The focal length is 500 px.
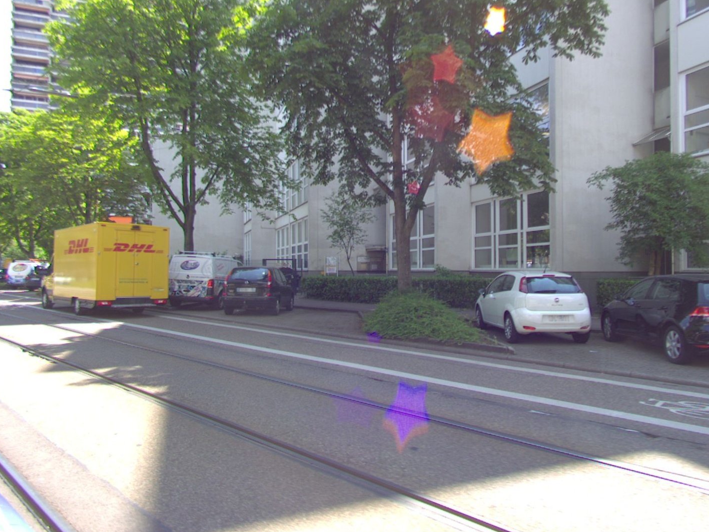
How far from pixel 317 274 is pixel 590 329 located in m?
18.7

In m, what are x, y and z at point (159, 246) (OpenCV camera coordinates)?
(-6.20, -0.59, 16.44)

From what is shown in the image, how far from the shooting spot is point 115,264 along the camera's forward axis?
15.5 m

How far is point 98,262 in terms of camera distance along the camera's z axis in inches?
599

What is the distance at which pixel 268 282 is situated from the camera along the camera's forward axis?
16037mm

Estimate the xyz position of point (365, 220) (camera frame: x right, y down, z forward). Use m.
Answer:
(0.55, -2.11, 23.89)

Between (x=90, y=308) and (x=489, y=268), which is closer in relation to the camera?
(x=90, y=308)

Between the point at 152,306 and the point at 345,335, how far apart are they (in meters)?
7.73

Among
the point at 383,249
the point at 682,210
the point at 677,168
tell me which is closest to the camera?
the point at 682,210

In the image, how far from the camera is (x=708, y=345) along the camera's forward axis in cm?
717

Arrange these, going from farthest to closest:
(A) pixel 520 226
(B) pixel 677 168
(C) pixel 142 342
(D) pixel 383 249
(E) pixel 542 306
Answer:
(D) pixel 383 249 → (A) pixel 520 226 → (B) pixel 677 168 → (C) pixel 142 342 → (E) pixel 542 306

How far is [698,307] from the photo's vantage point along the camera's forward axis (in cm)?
744

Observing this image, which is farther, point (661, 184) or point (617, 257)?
point (617, 257)

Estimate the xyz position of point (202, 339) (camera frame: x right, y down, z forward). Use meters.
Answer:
(-3.30, 1.56, 11.23)

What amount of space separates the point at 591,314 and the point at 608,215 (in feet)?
30.3

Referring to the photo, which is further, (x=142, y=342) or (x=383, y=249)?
(x=383, y=249)

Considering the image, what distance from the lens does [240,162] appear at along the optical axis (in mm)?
23845

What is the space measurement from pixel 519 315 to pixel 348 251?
1834 centimetres

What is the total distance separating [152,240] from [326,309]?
669cm

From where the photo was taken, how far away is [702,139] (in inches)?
651

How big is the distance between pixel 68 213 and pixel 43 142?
10.7 m

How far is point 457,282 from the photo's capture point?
17756mm

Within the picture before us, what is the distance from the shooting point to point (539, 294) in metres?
9.69
